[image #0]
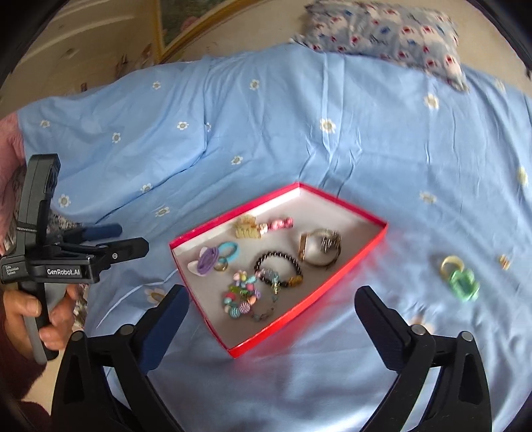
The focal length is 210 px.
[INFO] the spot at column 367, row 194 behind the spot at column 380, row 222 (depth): 9.0 cm
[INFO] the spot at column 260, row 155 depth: 63.6 cm
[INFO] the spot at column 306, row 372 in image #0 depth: 14.9 cm
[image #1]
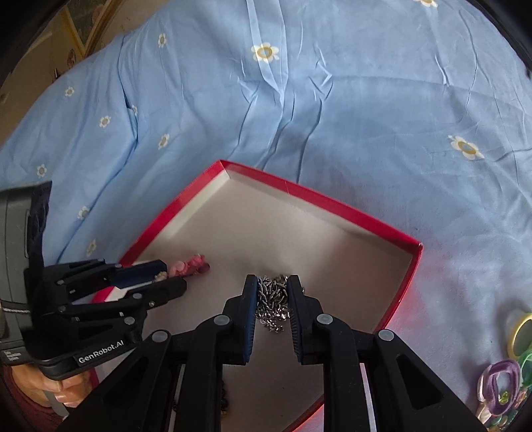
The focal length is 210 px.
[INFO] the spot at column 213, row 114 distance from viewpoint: 34.7 cm
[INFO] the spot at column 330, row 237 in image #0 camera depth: 29.9 cm
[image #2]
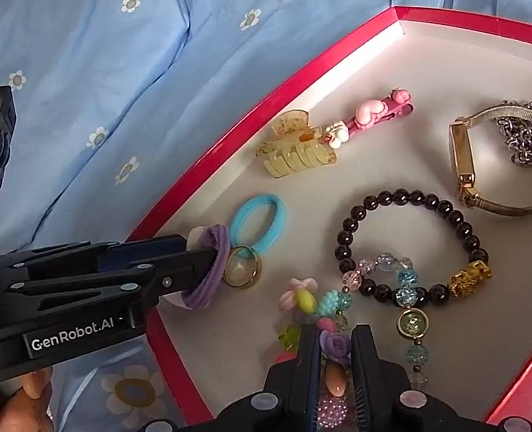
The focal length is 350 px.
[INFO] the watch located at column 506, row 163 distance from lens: 13.5 cm
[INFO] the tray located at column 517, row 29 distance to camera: 15.9 cm
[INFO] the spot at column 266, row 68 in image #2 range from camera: 36.5 cm
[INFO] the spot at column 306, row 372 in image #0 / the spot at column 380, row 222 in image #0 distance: 24.6 cm
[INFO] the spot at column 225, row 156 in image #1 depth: 30.6 cm
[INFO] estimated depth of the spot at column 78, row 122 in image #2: 57.7 cm
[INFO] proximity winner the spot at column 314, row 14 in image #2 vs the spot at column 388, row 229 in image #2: The spot at column 388, row 229 in image #2
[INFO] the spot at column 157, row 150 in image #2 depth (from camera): 40.2 cm
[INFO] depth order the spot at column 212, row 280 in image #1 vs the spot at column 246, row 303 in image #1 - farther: The spot at column 212, row 280 in image #1
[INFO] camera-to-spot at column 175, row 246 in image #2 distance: 20.8 cm
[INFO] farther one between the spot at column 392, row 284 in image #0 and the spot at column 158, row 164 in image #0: The spot at column 158, row 164 in image #0
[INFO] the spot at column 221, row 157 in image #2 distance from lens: 23.0 cm
